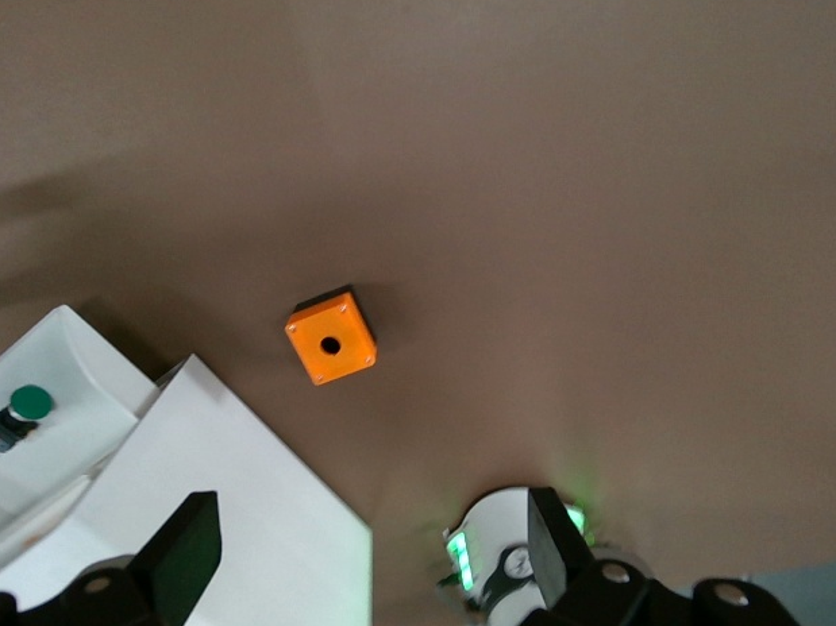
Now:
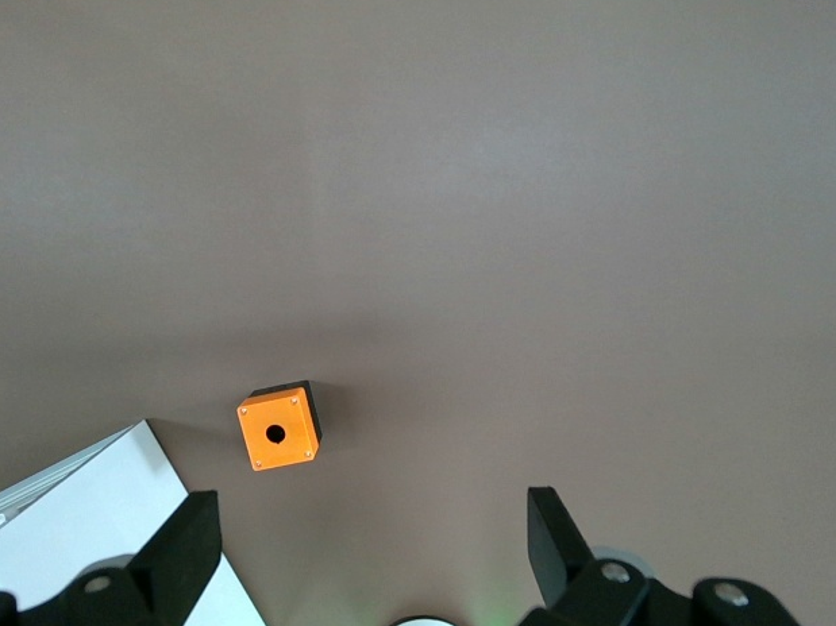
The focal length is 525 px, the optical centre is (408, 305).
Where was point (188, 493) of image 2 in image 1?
[255, 414]
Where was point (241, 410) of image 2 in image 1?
[289, 328]
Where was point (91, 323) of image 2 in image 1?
[110, 265]
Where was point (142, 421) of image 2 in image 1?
[191, 355]
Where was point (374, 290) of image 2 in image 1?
[405, 173]
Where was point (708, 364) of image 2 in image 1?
[791, 190]
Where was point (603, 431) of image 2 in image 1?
[674, 282]
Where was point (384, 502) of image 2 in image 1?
[451, 391]
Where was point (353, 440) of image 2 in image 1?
[409, 336]
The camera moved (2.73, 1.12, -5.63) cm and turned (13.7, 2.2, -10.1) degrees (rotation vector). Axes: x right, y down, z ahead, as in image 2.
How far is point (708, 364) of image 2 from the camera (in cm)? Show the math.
Match in image 1: (791, 190)
Lens distortion: small
Without the rotation = (791, 190) rotated by (-13.7, -2.2, 10.1) degrees = (761, 382)
Parallax in x = 761 - 708 = 53 px
Pixels from centre = 761 - 408 = 353 px
Depth = (focal length * move right - pixels from centre * move ahead) / parallax = (525 * 2.73 - 353 * (-5.63)) / 53 = (1433.25 - (-1987.39)) / 53 = 3420.64 / 53 = 64.5 cm
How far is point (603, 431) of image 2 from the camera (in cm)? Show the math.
Match in image 1: (674, 282)
Lens distortion: small
Without the rotation = (674, 282) rotated by (-13.7, -2.2, 10.1) degrees = (645, 454)
Parallax in x = 645 - 603 = 42 px
Pixels from centre = 645 - 408 = 237 px
Depth = (focal length * move right - pixels from centre * move ahead) / parallax = (525 * 2.73 - 237 * (-5.63)) / 42 = (1433.25 - (-1334.31)) / 42 = 2767.56 / 42 = 65.9 cm
